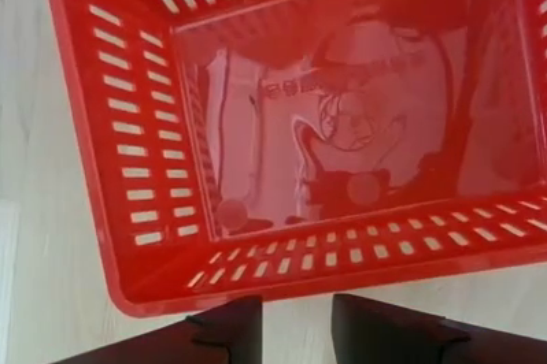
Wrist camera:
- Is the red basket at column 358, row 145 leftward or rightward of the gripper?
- right
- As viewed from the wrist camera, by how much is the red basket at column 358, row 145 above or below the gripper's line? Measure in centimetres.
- 3.3 cm up
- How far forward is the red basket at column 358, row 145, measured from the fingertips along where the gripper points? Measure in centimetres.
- 7.6 cm
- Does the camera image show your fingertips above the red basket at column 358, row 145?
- no
